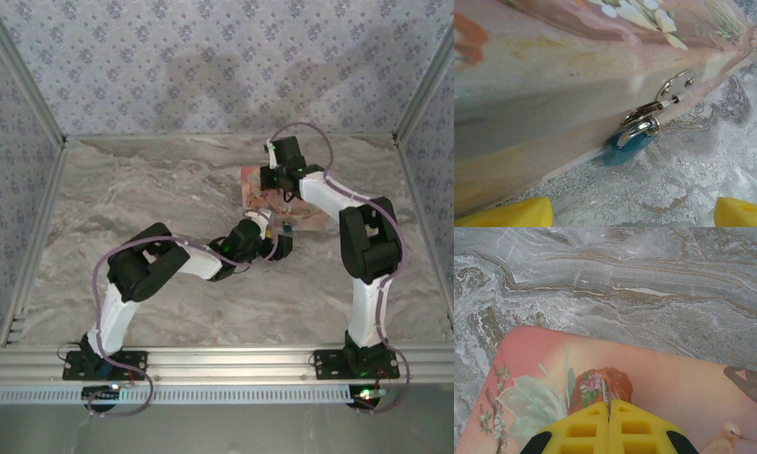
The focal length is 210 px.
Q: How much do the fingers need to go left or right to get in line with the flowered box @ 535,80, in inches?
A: left: 0.7 inches
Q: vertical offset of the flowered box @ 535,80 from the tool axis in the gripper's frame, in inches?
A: up: 2.5 inches
